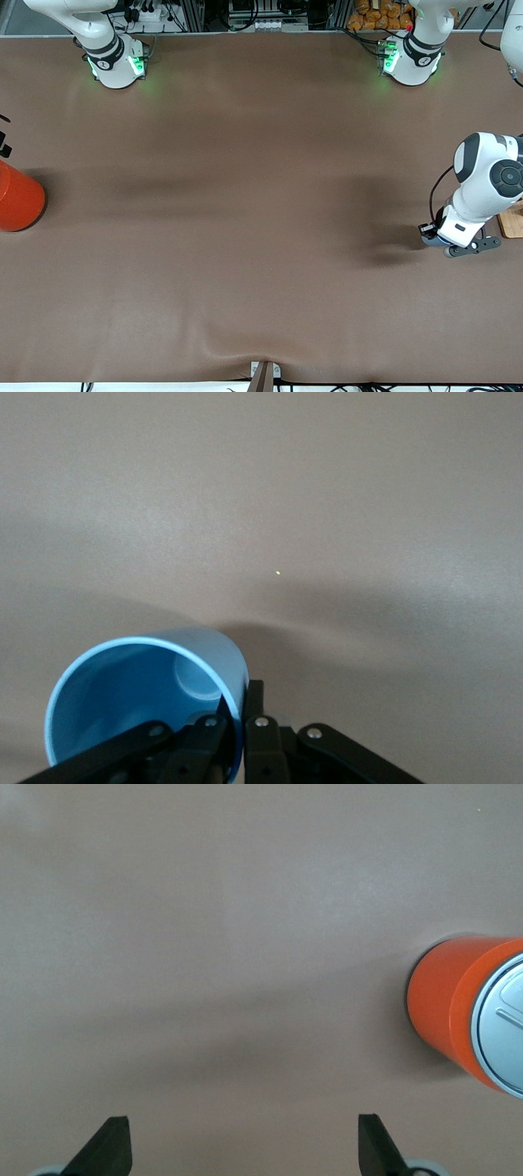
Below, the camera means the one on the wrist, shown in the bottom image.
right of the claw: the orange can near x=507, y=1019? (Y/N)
Y
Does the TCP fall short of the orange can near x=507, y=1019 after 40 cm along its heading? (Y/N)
N
